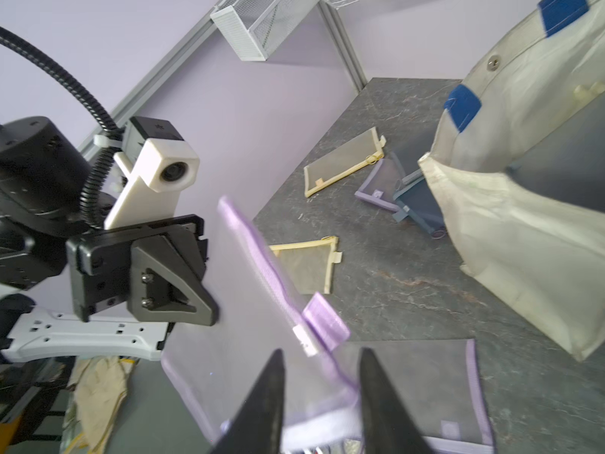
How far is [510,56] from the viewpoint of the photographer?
256 millimetres

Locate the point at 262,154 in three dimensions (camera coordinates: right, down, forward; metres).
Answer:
(-0.111, -0.196, 0.742)

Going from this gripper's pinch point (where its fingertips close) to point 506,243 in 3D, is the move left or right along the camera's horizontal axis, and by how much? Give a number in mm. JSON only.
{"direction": "right", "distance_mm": 204}

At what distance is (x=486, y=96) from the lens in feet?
0.860

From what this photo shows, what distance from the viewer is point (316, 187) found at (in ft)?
2.161

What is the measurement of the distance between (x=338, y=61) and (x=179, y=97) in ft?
1.481

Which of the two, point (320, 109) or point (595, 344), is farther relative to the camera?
point (320, 109)

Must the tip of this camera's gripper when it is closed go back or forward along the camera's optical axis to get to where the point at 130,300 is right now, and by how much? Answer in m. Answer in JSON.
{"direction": "forward", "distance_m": 0.094}

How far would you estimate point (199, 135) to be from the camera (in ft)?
2.155

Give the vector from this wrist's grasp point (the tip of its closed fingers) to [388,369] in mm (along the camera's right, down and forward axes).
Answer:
(119, 145, 271)

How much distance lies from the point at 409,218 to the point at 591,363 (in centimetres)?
28.2

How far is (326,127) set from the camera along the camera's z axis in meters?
0.799

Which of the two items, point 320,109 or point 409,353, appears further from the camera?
point 320,109

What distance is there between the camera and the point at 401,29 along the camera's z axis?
0.578 meters

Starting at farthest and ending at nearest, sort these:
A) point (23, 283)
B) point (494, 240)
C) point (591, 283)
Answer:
1. point (494, 240)
2. point (23, 283)
3. point (591, 283)

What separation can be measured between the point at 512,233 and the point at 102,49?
0.723 meters

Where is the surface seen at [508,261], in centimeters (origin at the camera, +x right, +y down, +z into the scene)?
(23.9, 3.8, 27.9)

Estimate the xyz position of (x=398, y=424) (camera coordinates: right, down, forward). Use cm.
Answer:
(2.3, 4.4, 6.1)

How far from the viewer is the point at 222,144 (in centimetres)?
68.7

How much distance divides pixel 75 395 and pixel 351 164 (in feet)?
3.141

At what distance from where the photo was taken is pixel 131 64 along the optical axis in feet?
1.743

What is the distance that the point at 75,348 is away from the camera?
408 mm

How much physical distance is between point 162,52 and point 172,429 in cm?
72.6

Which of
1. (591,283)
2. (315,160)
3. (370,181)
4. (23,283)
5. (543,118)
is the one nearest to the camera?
(591,283)

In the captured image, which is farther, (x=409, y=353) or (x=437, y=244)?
(x=437, y=244)

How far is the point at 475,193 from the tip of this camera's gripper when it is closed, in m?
0.200

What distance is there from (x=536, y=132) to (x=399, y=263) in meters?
0.254
